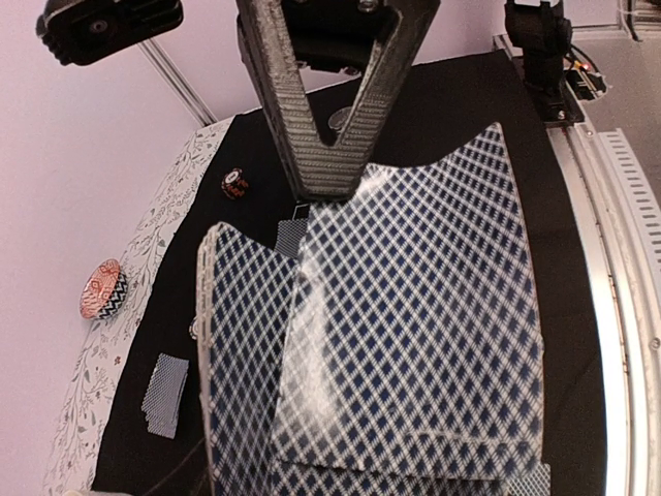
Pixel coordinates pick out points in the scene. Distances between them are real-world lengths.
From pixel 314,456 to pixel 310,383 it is 1.8 centimetres.
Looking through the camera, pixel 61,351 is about 49.6 centimetres away.
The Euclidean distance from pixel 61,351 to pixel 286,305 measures 65.3 centimetres.
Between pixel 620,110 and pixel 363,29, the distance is 48.2 centimetres.
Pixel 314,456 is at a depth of 7.2 centimetres.
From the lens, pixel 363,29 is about 9.9 centimetres away.
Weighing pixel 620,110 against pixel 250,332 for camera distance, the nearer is pixel 250,332.
